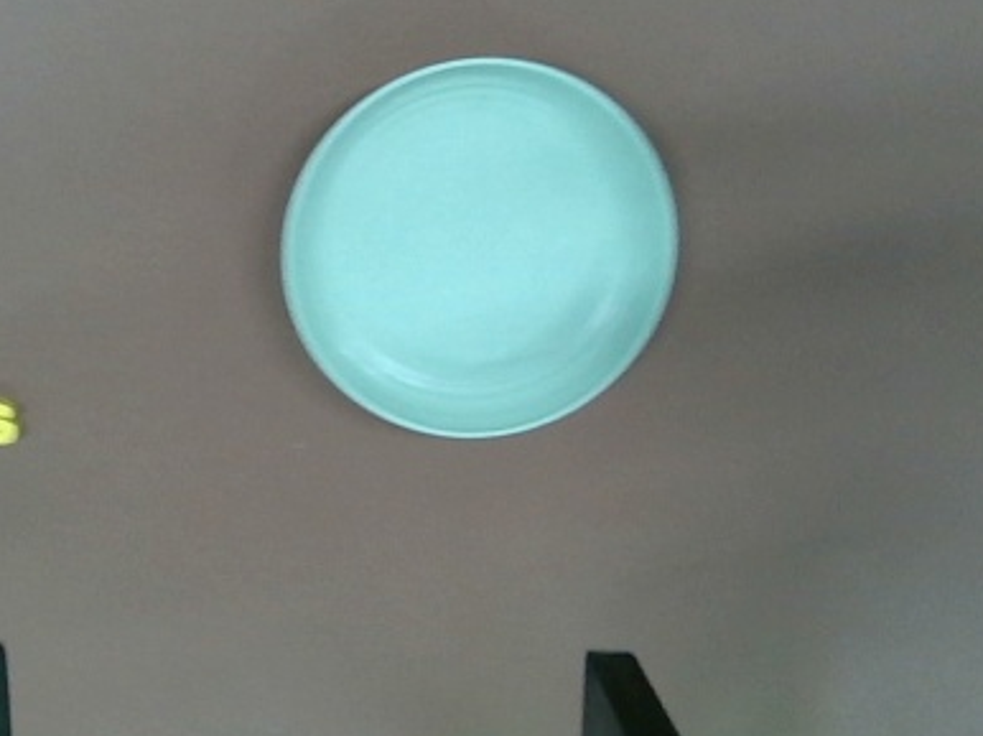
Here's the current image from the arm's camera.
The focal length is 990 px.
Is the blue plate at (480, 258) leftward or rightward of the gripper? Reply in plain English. In the photo, the blue plate is found to the right of the gripper.
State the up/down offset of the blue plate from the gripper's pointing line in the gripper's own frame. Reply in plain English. In the end effector frame, the vertical misalignment between the approach axis and the blue plate is 47 mm up.
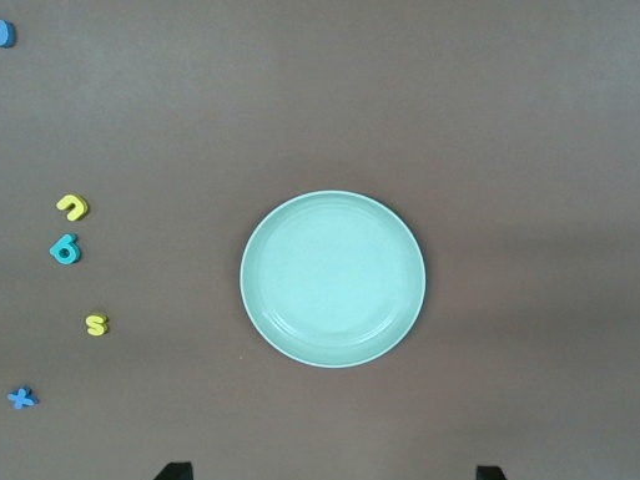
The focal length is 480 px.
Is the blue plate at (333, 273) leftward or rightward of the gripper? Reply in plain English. In the photo, the blue plate is found to the left of the gripper.
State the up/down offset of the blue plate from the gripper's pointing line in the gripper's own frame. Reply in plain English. In the end effector frame, the vertical misalignment between the approach axis and the blue plate is 46 mm up.
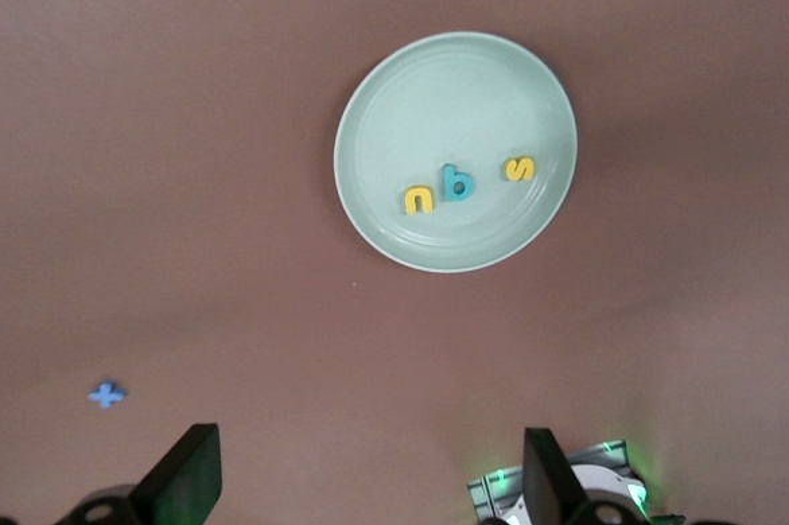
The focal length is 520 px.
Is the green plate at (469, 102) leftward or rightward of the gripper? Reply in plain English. In the photo, the green plate is found to the right of the gripper.
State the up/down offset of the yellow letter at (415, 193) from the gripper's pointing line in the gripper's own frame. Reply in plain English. In the end effector frame, the vertical misalignment between the approach axis and the yellow letter at (415, 193) is 75 mm up.
